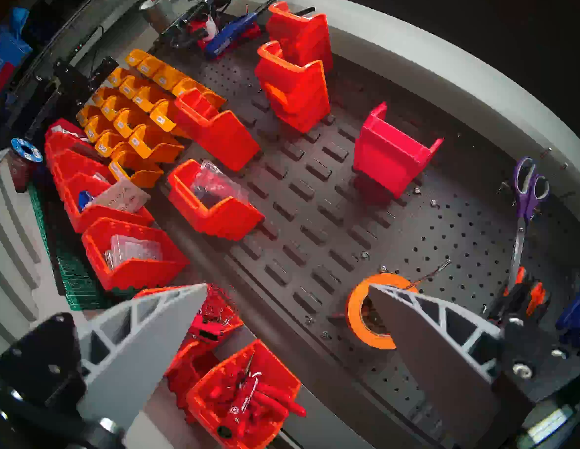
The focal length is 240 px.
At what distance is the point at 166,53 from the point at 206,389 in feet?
2.95

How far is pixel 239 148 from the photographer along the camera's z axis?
1.474 ft

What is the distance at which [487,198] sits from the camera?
1.284 ft

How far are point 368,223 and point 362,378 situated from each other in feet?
0.88

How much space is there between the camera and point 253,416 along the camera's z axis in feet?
0.86

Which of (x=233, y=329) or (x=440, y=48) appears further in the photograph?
(x=440, y=48)

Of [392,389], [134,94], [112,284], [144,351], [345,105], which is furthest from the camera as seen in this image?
[134,94]

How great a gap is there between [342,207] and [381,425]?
1.286 feet

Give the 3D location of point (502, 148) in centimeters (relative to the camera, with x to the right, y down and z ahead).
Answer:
(51.1, -18.3, 49.2)

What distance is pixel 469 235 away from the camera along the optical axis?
1.270 ft

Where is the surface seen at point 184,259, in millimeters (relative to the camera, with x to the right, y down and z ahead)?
(-207, 68, 457)

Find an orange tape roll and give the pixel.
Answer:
[369, 312]

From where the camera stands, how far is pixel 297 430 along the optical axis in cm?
35.3

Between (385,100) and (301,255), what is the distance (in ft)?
1.20

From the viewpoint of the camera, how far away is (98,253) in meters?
0.33

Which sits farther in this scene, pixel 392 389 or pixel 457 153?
pixel 457 153

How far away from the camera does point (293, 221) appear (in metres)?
0.46

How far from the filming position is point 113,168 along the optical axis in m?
0.49
